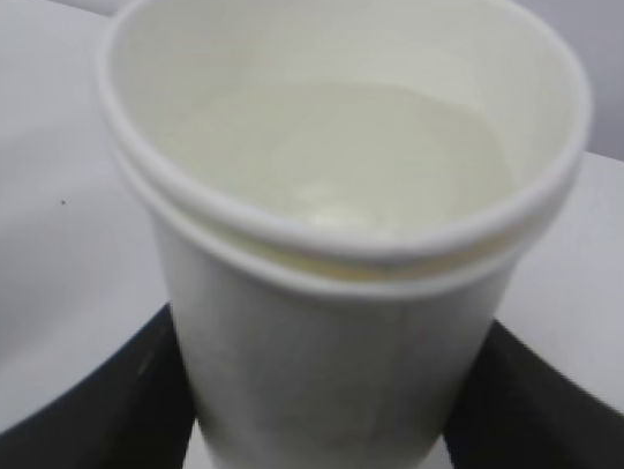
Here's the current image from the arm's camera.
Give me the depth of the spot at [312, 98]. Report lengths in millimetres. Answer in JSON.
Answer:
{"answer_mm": 105}
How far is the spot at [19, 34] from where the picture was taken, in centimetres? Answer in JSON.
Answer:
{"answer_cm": 52}
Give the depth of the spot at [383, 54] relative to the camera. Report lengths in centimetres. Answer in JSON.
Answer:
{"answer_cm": 10}
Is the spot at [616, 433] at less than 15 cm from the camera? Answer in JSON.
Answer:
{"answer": true}
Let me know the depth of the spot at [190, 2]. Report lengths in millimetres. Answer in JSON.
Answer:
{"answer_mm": 89}
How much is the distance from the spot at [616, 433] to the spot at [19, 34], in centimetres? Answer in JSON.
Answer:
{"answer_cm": 58}
